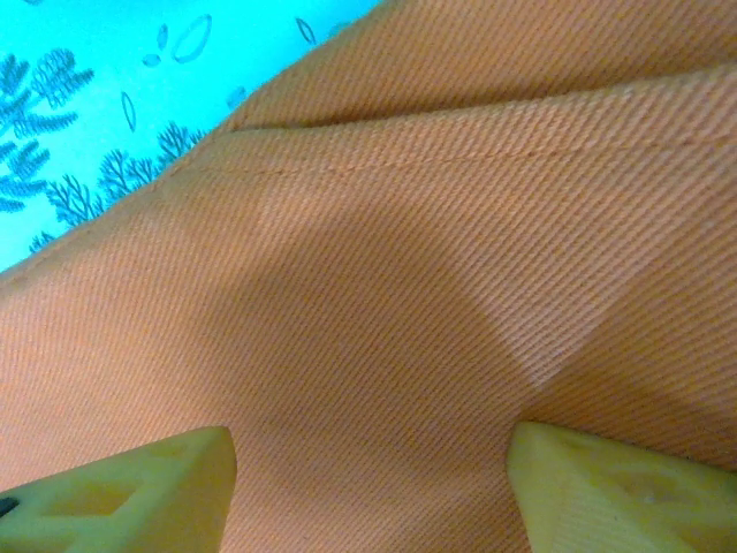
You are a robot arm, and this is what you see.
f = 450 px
the point at [344, 535] z distance from camera: 10.4 cm
depth to the point at [548, 206]: 7.3 cm
the point at [646, 144] camera distance: 6.8 cm
the point at [215, 463] camera depth: 8.4 cm
